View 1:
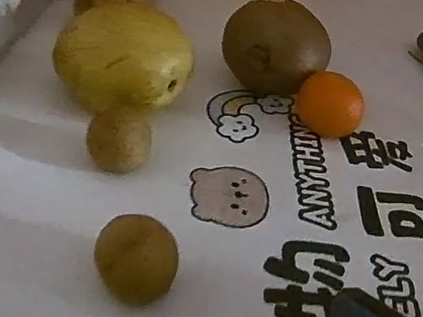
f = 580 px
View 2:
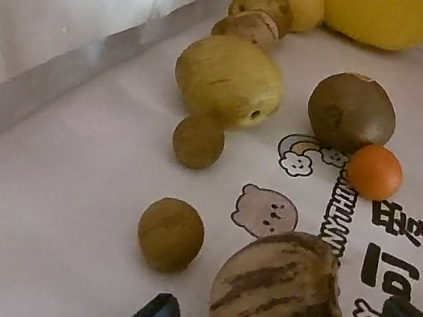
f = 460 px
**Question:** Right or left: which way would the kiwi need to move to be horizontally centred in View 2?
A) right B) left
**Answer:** B) left

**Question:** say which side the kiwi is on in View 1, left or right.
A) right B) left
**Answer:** B) left

